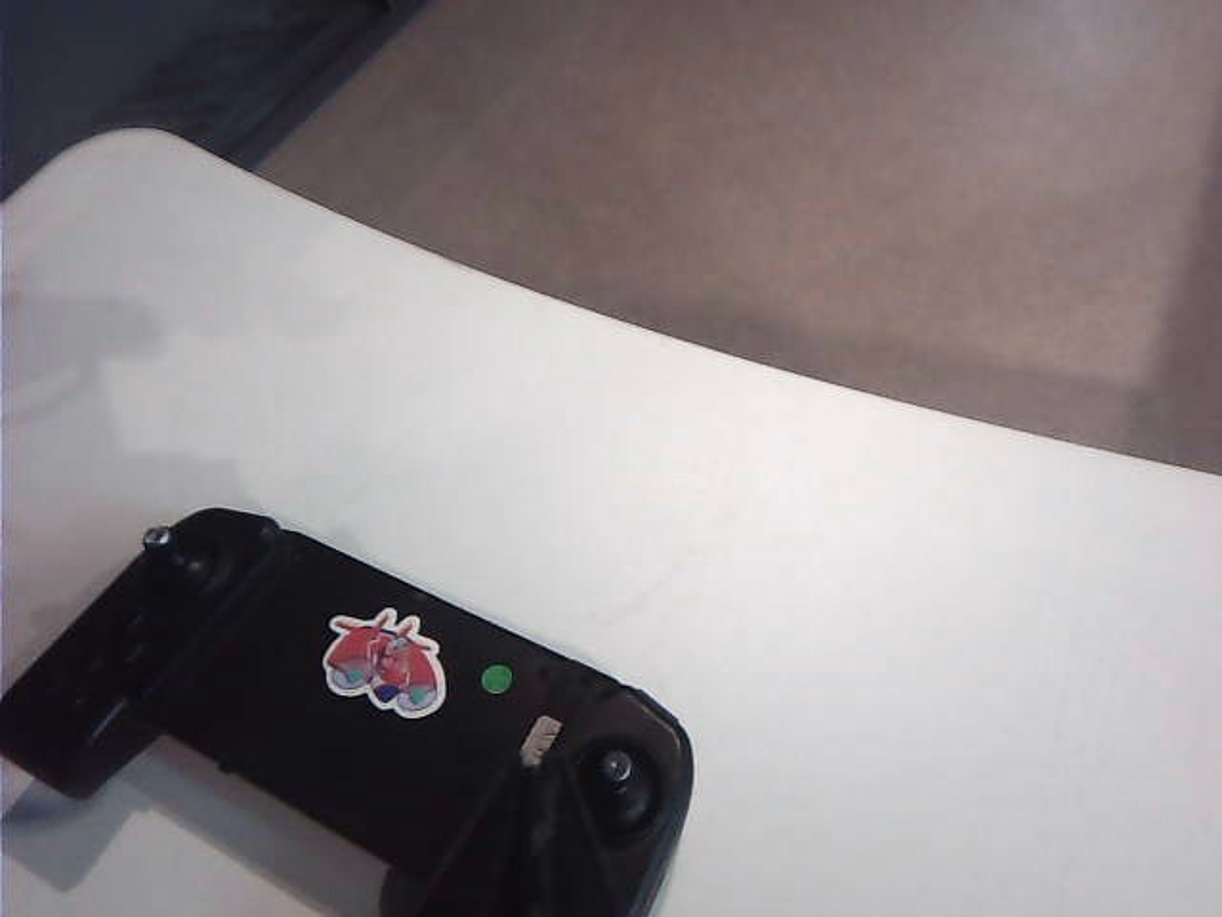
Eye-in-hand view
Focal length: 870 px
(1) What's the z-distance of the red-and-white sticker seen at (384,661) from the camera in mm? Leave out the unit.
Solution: 291
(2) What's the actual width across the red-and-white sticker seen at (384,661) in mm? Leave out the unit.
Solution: 39
